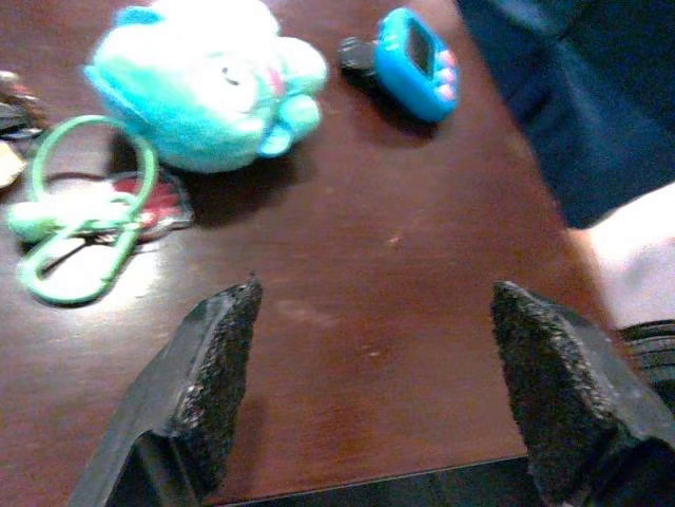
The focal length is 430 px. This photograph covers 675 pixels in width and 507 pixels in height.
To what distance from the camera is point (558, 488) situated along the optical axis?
7.9 cm

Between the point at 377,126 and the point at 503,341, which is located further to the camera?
the point at 377,126

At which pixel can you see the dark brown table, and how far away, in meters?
[348,316], 0.193 meters

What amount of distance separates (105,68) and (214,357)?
0.438 ft

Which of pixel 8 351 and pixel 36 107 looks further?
pixel 36 107

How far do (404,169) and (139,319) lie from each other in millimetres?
173

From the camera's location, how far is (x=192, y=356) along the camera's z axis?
0.253 feet

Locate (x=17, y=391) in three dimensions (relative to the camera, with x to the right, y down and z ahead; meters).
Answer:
(-0.097, 0.043, 0.129)

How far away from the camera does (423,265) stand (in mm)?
225

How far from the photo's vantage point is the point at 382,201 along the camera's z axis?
24.0 cm

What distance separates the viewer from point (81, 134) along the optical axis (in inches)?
7.30

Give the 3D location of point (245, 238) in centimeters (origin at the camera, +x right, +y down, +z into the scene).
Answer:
(-4.2, -0.4, 19.1)

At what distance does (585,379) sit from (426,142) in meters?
0.235

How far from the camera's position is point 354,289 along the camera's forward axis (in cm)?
20.1

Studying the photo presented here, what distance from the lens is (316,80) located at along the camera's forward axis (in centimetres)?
22.0

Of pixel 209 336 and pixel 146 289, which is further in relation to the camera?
pixel 146 289

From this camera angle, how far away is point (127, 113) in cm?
16.9

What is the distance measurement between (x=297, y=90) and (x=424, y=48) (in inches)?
4.97
